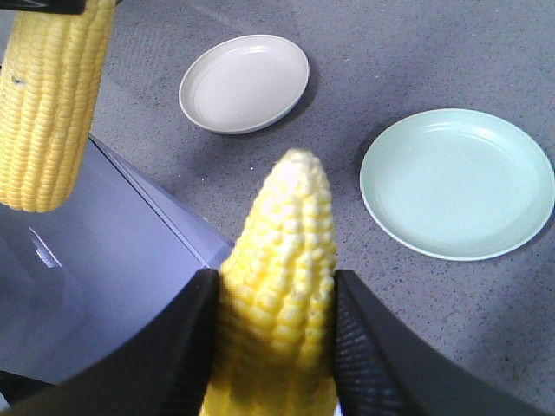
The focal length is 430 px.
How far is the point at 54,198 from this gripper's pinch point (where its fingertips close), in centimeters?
18.3

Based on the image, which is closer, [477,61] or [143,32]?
[477,61]

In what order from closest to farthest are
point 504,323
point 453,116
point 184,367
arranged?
point 184,367, point 504,323, point 453,116

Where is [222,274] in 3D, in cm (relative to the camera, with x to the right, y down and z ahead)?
(-1.4, 2.1, 11.1)

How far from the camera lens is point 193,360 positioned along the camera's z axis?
0.087 meters

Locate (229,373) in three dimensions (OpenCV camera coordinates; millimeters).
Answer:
(-12, 43, 104)

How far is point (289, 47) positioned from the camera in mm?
665

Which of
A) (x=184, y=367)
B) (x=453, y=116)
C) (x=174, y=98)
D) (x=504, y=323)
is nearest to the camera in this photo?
(x=184, y=367)

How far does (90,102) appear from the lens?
9.15 inches

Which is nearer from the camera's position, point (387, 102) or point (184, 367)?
point (184, 367)

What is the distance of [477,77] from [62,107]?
52.0 centimetres

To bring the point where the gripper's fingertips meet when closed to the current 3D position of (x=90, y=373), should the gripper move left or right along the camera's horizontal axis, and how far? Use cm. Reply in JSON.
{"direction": "left", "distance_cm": 3.0}

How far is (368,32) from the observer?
65.3 cm

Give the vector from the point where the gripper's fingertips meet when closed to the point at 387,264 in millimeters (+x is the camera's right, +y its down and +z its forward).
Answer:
(115, 44, 330)

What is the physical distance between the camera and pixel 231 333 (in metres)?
0.104

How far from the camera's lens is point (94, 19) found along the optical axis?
0.204 m

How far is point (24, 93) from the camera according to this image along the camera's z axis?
0.696 ft

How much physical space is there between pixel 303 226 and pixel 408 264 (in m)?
0.371

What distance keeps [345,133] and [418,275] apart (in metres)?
0.208

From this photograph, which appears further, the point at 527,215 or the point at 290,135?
the point at 290,135

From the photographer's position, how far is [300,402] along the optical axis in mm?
104

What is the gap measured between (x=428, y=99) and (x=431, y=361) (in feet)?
1.805

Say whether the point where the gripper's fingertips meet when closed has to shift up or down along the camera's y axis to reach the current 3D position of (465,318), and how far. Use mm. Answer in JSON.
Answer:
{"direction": "down", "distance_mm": 87}

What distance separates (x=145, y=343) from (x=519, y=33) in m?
0.660

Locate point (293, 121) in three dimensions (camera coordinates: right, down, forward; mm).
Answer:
(22, -100, 594)

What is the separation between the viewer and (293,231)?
0.104 meters

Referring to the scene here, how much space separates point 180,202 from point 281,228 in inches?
18.93
